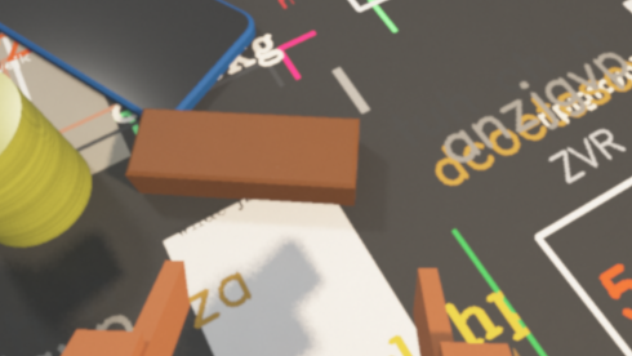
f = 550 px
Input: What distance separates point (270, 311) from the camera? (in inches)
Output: 8.2 in
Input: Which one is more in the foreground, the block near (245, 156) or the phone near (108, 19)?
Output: the block
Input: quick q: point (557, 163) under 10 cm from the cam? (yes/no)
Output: no
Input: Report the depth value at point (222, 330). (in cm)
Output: 20.6 cm
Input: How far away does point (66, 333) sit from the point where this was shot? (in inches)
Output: 8.2 in
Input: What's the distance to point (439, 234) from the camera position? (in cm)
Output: 21.7 cm
